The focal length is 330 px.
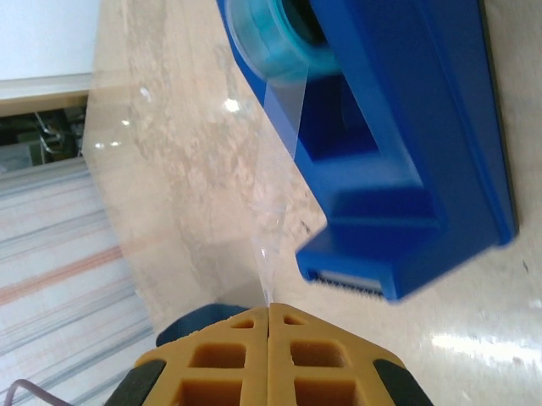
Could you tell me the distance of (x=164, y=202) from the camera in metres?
0.448

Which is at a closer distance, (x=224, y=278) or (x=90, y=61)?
(x=224, y=278)

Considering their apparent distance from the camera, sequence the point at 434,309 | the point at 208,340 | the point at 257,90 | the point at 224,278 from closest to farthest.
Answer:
the point at 208,340, the point at 257,90, the point at 434,309, the point at 224,278

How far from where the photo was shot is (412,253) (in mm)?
96

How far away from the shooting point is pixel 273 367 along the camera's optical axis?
61mm

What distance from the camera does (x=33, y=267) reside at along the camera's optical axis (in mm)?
780

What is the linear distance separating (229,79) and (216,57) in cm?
2.1

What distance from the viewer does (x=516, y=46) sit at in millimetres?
109

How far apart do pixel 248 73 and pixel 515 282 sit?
0.131m

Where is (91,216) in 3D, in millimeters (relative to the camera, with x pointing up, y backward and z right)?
(-42, -861, -462)

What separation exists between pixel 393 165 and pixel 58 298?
91.6 centimetres

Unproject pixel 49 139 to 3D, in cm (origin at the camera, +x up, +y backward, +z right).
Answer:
(71.2, -385.6, -256.0)

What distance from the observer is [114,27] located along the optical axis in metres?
0.390

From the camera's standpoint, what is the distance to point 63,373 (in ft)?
2.541

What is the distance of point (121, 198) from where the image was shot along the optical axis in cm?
65.0

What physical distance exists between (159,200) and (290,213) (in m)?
0.282

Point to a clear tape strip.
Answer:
(276, 152)

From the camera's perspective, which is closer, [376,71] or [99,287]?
[376,71]
